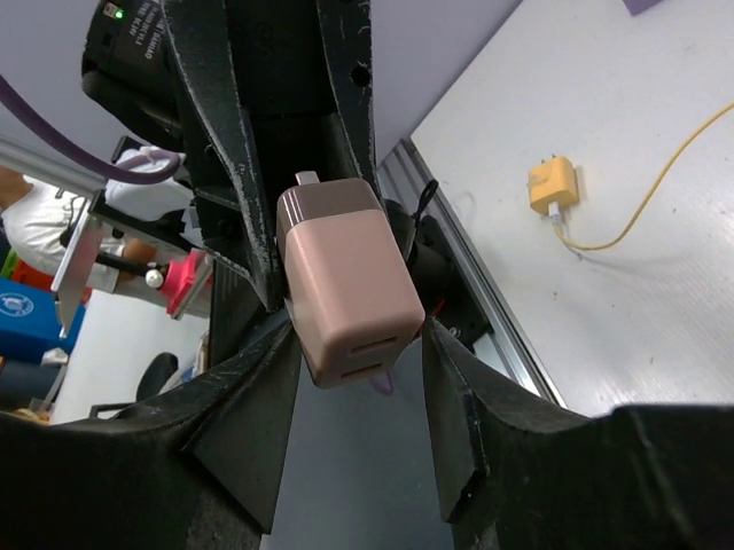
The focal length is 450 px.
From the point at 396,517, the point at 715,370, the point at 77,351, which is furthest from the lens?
the point at 77,351

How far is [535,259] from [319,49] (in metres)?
0.35

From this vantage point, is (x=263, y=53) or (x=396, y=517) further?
(x=396, y=517)

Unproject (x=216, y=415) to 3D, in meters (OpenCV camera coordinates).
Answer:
(-0.027, 0.024, 0.075)

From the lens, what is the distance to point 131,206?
1.496ft

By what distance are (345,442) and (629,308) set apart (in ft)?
1.22

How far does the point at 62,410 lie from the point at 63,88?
1.90 m

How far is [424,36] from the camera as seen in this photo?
25.13 inches

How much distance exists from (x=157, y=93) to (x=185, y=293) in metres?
1.23

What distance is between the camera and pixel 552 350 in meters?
0.41

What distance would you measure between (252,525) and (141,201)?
1.384 feet

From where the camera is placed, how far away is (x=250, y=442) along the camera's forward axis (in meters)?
0.09

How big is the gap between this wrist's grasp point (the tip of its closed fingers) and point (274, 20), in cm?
11.3

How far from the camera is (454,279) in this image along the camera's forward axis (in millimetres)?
521

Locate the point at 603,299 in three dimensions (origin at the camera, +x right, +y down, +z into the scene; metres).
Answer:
(0.195, 0.023, 0.384)

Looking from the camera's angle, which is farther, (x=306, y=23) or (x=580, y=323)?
(x=580, y=323)

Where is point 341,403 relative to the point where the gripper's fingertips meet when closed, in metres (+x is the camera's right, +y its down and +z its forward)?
(-0.042, 0.159, 0.459)

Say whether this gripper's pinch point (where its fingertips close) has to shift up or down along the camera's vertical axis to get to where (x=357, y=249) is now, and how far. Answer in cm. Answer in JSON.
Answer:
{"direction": "up", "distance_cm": 2.4}

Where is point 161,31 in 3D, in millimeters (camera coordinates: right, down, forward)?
(-108, -121, 224)

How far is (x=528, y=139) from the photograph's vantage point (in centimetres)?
52.2

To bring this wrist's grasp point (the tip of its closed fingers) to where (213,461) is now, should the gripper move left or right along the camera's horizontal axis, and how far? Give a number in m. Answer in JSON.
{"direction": "left", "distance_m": 0.021}

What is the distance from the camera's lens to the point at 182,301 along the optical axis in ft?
4.48

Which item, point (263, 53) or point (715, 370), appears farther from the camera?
point (715, 370)

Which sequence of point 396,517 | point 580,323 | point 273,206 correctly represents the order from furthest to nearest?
point 396,517 → point 580,323 → point 273,206

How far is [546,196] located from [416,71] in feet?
1.12

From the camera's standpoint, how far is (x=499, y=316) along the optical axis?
0.46 metres

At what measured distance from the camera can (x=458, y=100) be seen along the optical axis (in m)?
0.66
